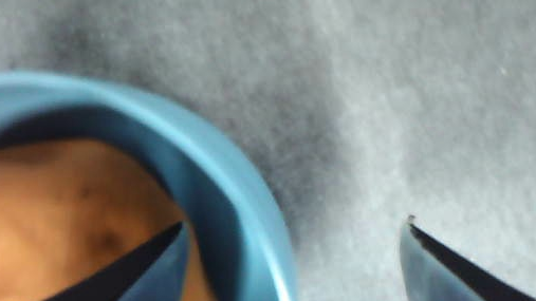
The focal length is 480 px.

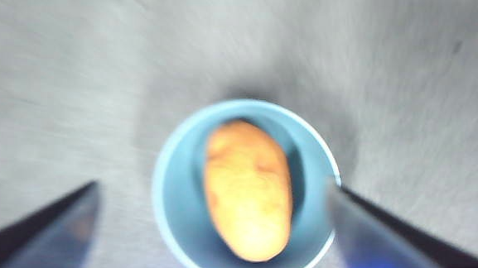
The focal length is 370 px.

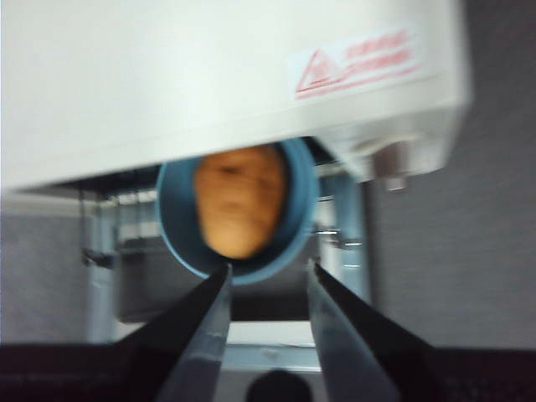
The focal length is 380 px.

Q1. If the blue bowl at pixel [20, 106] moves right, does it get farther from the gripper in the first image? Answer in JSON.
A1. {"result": false}

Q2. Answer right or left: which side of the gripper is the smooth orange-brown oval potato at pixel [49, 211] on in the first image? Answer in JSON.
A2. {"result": "left"}

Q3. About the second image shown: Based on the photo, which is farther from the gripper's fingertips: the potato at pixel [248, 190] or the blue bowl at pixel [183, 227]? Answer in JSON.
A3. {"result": "blue bowl"}

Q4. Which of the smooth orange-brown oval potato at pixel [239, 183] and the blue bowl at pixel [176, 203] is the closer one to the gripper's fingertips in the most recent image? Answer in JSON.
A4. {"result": "smooth orange-brown oval potato"}

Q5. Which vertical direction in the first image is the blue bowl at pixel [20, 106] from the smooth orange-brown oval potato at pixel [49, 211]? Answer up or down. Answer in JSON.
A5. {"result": "up"}

